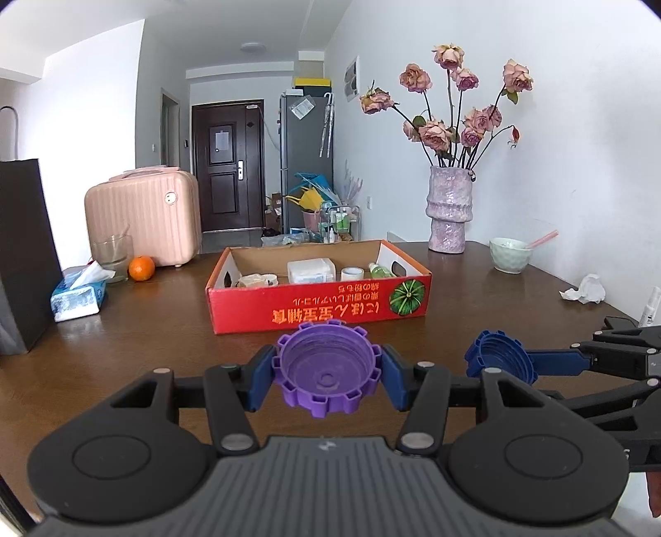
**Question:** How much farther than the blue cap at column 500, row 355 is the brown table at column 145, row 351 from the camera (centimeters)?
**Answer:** approx. 18.7 cm

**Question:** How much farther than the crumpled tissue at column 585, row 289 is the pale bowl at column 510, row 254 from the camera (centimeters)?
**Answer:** approx. 15.0 cm

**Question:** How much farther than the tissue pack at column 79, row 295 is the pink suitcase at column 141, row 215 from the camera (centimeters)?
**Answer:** approx. 20.0 cm

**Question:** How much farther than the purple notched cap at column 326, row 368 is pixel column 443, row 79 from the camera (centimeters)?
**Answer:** approx. 86.5 cm

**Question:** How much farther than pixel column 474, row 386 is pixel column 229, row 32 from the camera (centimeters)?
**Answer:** approx. 245.3 cm

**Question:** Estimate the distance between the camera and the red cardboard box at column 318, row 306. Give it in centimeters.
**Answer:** approx. 42.3 cm

